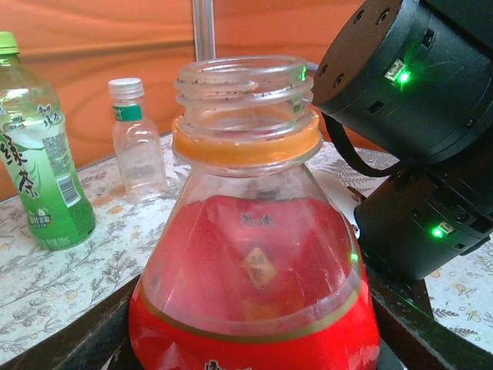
If only the right half of the picture were blacked out, would the green bottle seen at [35, 150] be mostly blacked out too? Answer: No
If they were exactly equal in size, which would fill more of the frame: the red bottle seen at [252, 283] or the green bottle seen at [35, 150]? Answer: The red bottle
If a scanner read this picture from top to bottom, which of the red bottle seen at [252, 283] or the green bottle seen at [35, 150] would get scanned first? Answer: The green bottle
In standard image pixel coordinates, would the check x(the green bottle seen at [35, 150]) < x(the red bottle seen at [252, 283]) pass? Answer: Yes
